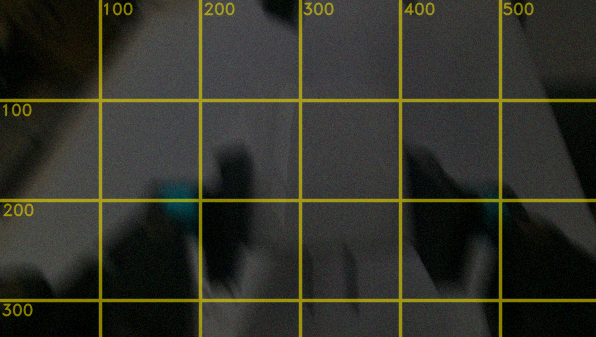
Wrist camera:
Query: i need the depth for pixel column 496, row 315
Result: Around 69 mm.
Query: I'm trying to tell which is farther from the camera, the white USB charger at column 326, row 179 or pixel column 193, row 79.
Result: Pixel column 193, row 79.
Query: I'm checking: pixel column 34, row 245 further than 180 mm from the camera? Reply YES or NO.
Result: YES.
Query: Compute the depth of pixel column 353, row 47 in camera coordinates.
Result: Around 304 mm.
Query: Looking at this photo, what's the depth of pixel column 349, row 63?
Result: Around 292 mm.
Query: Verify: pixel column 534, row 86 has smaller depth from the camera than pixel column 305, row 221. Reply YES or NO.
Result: NO.
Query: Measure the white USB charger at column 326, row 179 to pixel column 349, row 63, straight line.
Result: Around 229 mm.
